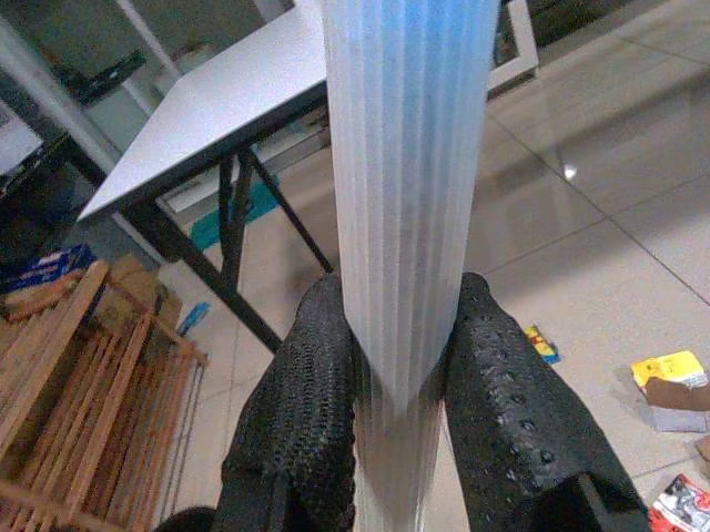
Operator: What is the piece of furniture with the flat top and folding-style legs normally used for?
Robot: Putting things on or working at
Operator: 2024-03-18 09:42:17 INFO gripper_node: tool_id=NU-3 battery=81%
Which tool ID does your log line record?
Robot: The log line records the tool ID as NU-3.
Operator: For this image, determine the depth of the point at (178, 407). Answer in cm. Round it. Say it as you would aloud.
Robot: One hundred twenty-three centimetres.
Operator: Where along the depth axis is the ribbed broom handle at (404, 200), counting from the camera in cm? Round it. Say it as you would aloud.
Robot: Six centimetres.
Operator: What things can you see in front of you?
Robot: I can see a ribbed, translucent white and blue object between my gripper fingers, a table, a wooden slatted rack, a tiled floor and some scattered packaging.
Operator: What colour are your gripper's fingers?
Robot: Black
